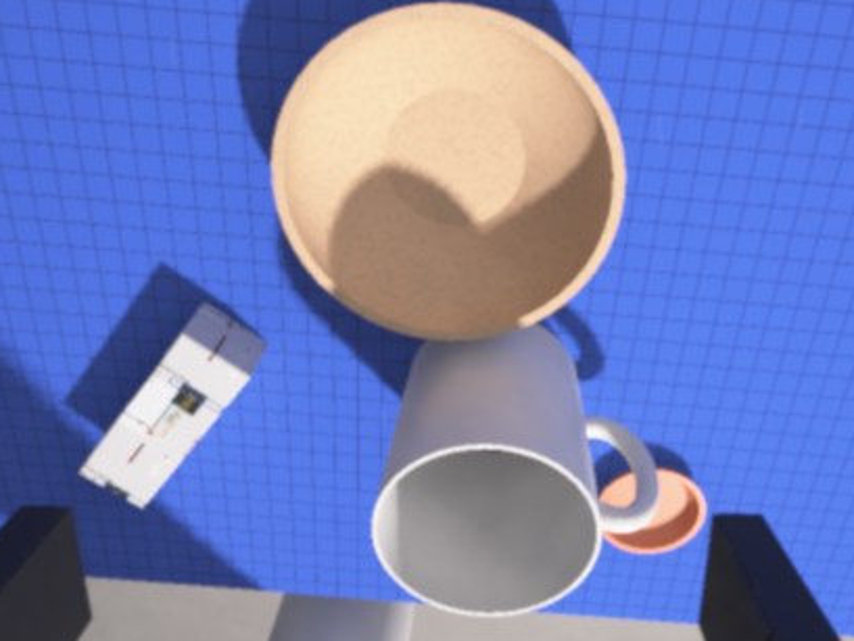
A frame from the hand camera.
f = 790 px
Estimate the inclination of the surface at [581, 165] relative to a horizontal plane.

Roughly 44°

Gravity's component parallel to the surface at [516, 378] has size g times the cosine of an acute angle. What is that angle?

Roughly 1°

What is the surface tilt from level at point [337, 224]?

Roughly 47°

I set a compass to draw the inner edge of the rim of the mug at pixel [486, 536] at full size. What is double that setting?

Roughly 8.2 cm

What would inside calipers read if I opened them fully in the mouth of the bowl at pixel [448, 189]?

Roughly 12.2 cm

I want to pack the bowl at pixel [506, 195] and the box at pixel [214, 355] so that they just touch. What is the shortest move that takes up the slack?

Roughly 6.3 cm

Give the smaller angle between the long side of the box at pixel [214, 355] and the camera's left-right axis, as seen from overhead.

Roughly 53°

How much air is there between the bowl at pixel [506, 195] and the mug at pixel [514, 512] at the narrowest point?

Roughly 0.8 cm

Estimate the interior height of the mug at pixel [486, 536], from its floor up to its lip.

Roughly 9.6 cm

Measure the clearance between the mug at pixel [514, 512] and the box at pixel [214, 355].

Roughly 6.7 cm

